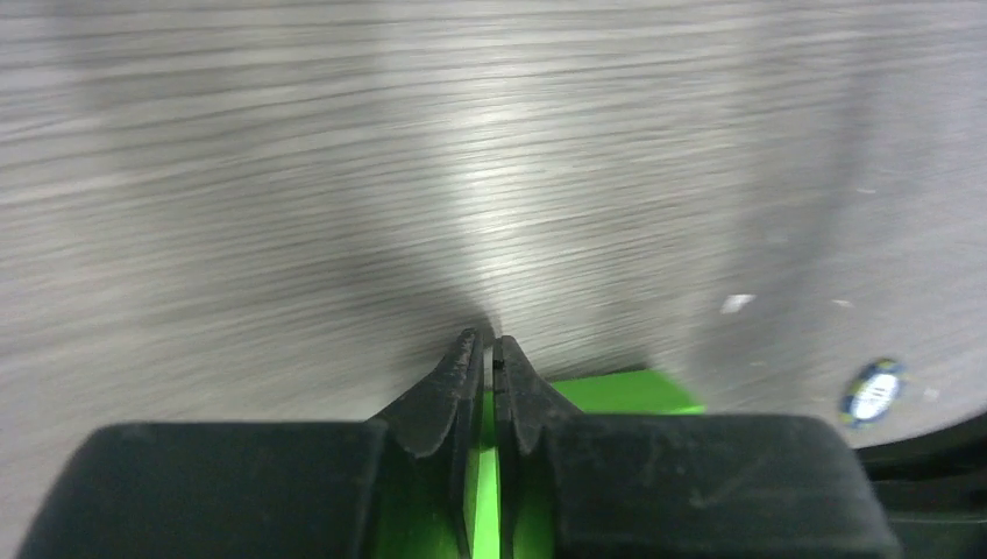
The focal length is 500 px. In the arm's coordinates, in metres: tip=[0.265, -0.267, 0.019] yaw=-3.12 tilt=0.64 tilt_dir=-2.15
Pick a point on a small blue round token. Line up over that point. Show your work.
Small blue round token: at (875, 387)
Where the gripper would land: (479, 336)
Offset right in the image ≈ 0.221 m
Offset up in the image ≈ -0.072 m
Image right, in the arm's axes = (cos(yaw), sin(yaw)) = (cos(-3.12), sin(-3.12)) = (-1.000, -0.022)
Image up, in the arm's axes = (-sin(yaw), cos(yaw)) = (0.022, -1.000)
Move = offset right * image right + offset up * image up = 0.221 * (-1.000, -0.022) + (-0.072) * (0.022, -1.000) = (-0.223, 0.067) m
New position = tip + move = (0.265, -0.267) + (-0.223, 0.067) = (0.042, -0.200) m
Length of the move = sqrt((-0.223)^2 + 0.067^2) = 0.233 m
Already lined up (within 0.02 m)? 0.233 >= 0.02, so no
